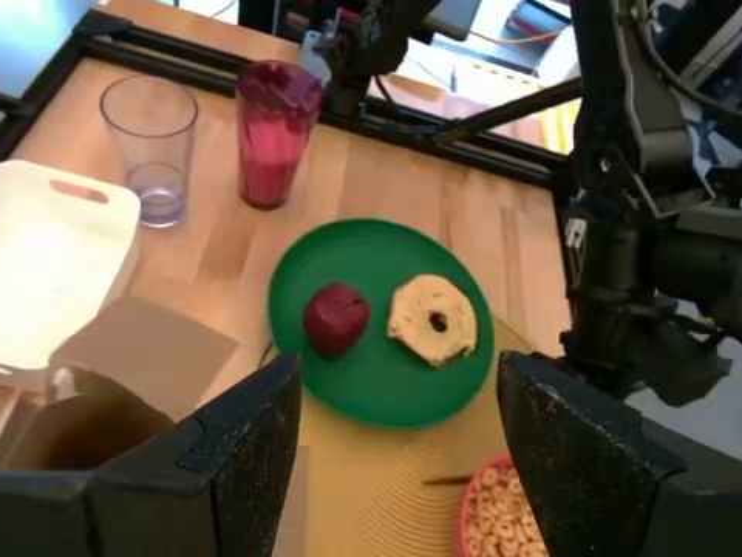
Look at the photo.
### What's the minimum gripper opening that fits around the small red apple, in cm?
6.5 centimeters

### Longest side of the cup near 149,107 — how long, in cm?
14.3 centimeters

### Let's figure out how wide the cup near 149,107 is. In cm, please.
6.9 centimeters

